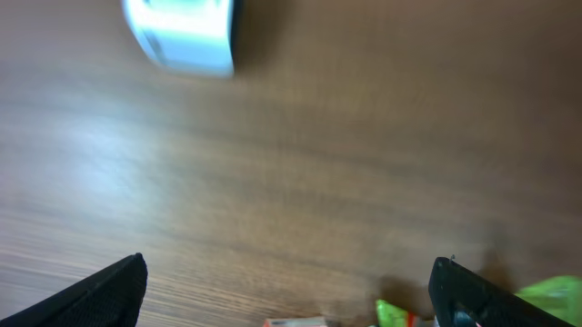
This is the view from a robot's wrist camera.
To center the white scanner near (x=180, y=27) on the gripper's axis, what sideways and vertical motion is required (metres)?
Left: 0.094 metres, then up: 0.072 metres.
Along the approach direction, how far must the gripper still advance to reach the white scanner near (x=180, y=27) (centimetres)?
20.4 centimetres.
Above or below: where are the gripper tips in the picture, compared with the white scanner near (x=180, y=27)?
Below.
